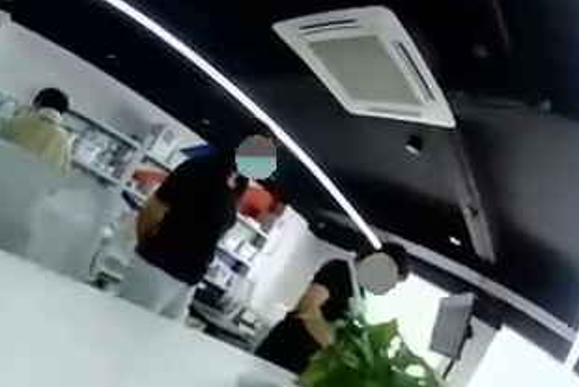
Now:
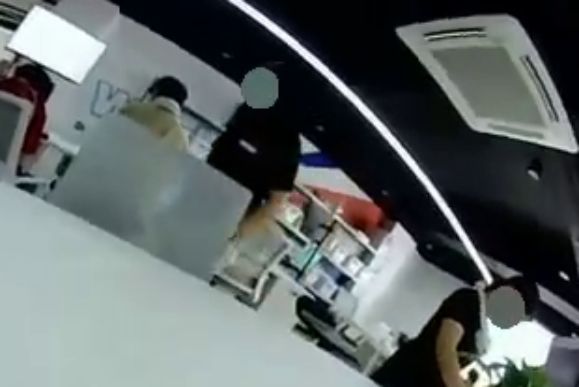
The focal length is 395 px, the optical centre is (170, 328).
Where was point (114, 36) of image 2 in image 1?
[3, 45]
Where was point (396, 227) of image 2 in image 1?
[287, 209]
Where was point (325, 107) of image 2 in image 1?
[209, 102]
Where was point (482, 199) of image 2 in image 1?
[368, 176]
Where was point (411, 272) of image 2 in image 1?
[304, 250]
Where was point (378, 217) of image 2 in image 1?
[268, 203]
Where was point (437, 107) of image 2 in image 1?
[318, 94]
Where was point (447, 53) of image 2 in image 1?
[322, 44]
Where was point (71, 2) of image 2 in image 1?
out of view
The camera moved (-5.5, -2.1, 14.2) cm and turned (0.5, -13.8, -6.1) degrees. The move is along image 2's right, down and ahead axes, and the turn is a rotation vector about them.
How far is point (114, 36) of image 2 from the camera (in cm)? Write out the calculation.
Match in image 1: (3, 45)
Lens distortion: too large to triangulate
Estimated depth ≈ 345.3 cm
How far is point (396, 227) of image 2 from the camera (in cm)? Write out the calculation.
Match in image 1: (287, 209)
Lens distortion: too large to triangulate
Estimated depth ≈ 479.3 cm
